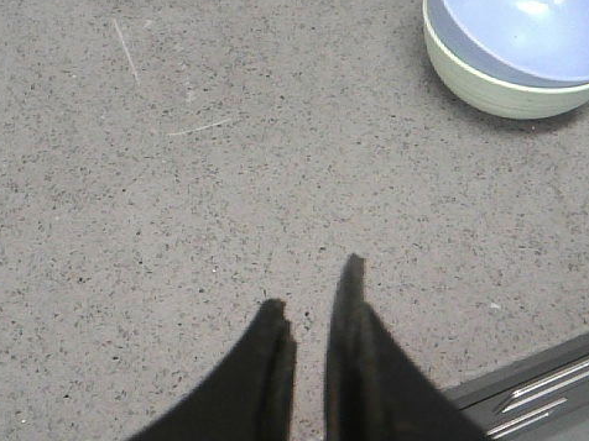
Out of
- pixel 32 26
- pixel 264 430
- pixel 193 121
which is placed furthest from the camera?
pixel 32 26

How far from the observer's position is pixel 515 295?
13.22 inches

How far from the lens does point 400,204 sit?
1.208 feet

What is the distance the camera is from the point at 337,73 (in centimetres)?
42.5

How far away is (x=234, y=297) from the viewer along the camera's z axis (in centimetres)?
33.9

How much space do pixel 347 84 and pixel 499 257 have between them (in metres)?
0.16

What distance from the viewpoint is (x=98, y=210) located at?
1.214 feet

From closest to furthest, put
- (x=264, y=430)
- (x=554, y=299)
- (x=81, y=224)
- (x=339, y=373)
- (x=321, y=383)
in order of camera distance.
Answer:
(x=264, y=430) < (x=339, y=373) < (x=321, y=383) < (x=554, y=299) < (x=81, y=224)

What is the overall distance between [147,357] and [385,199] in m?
0.16

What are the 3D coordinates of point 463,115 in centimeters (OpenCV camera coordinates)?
(11.4, -7.1, 40.2)

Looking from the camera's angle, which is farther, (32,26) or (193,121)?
(32,26)

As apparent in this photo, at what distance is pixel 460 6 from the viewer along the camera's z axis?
40.7 cm

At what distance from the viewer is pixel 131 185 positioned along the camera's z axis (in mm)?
379

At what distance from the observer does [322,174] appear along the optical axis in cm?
38.1

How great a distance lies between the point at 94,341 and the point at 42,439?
5.1 cm

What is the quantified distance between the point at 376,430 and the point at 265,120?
1.131 feet

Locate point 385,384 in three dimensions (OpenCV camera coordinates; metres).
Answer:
(0.012, 0.022, 0.082)

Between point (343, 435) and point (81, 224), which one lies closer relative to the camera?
point (343, 435)

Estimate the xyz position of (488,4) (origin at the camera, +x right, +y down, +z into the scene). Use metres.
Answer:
(0.136, -0.152, 0.419)

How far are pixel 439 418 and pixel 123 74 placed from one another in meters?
0.40

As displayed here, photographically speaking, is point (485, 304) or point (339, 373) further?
point (485, 304)

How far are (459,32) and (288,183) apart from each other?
134mm

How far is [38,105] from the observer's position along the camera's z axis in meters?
0.41
